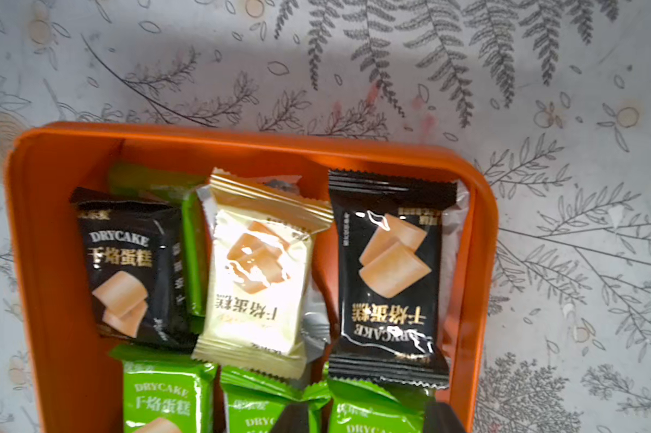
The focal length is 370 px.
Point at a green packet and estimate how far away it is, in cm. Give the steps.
Location: (169, 383)
Opposite edges: (123, 418), (212, 415)
Size in pixels = √((212 - 123)² + (418 - 415)²) = 89 px
Real size ≈ 4.5 cm
Distance = focal length × real size / size in pixels = 370 × 4.5 / 89 = 18.7 cm
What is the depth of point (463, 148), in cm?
16.8
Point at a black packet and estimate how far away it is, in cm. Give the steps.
Location: (387, 208)
Opposite edges: (385, 382), (392, 176)
Size in pixels = √((392 - 385)² + (382 - 176)²) = 206 px
Real size ≈ 8.3 cm
Distance = focal length × real size / size in pixels = 370 × 8.3 / 206 = 14.9 cm
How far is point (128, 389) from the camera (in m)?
0.179
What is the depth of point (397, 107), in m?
0.169
